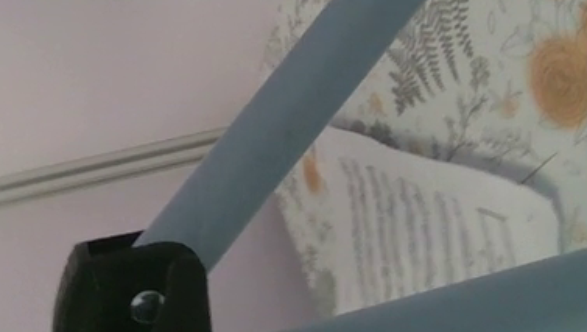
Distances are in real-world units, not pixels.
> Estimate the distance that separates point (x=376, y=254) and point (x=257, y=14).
26.5 centimeters.
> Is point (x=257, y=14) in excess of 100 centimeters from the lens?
Nope.
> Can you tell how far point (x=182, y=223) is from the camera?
11.0 centimeters.
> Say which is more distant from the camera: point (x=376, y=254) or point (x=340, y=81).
Point (x=376, y=254).
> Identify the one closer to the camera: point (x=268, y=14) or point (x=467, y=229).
Point (x=467, y=229).
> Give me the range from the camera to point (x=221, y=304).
81.0 centimeters.
